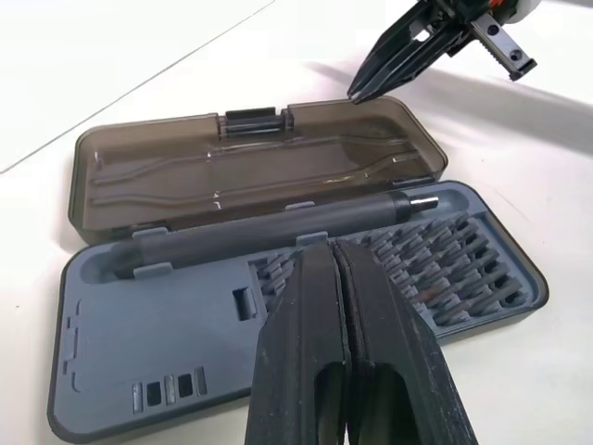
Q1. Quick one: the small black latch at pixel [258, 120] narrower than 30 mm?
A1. Yes.

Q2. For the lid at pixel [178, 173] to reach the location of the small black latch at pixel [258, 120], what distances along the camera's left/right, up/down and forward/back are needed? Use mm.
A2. 43 right, 37 up, 25 forward

